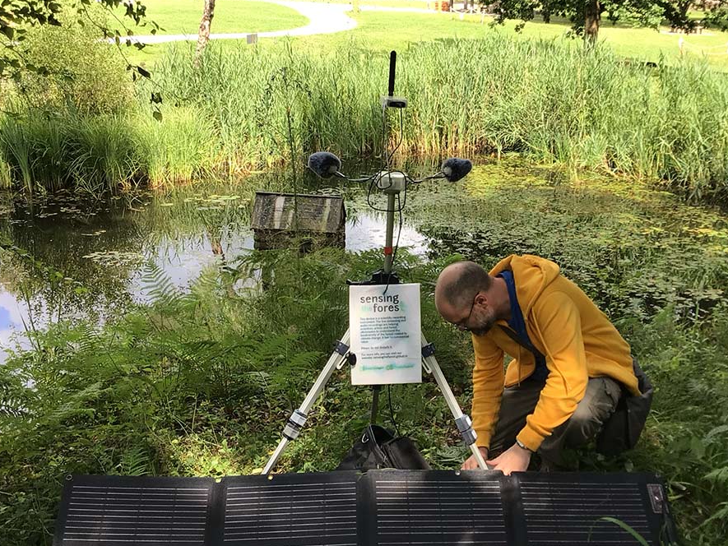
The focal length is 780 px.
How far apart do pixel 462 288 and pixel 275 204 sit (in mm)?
4481

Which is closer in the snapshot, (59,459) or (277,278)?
(59,459)

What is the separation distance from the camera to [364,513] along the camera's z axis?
3095 millimetres

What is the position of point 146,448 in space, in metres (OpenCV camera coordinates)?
(-1.10, 0.89, 4.01)

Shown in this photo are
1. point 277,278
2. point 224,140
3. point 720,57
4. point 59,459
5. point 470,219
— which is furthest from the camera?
point 720,57

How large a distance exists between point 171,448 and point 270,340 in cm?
79

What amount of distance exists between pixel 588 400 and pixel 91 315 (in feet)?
15.5

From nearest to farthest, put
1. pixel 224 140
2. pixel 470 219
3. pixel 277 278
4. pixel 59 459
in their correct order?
pixel 59 459 → pixel 277 278 → pixel 470 219 → pixel 224 140

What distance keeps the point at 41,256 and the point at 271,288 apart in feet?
12.7

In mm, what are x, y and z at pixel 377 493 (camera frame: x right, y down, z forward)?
(58, 901, 3173)

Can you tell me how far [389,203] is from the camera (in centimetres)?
315

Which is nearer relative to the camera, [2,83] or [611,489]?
[611,489]

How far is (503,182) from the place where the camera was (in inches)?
448

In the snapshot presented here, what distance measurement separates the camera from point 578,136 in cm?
1199

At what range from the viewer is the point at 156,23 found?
12.0 ft

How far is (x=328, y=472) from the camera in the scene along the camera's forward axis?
3.29 m

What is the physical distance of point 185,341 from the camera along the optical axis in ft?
15.1

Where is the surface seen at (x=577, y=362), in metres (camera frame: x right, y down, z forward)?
(0.87, 0.36, 3.13)

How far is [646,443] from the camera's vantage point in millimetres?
3834

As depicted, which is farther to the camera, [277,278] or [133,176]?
[133,176]

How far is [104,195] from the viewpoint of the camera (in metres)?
10.8

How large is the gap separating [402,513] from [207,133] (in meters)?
9.37

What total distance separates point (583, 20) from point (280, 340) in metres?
15.1
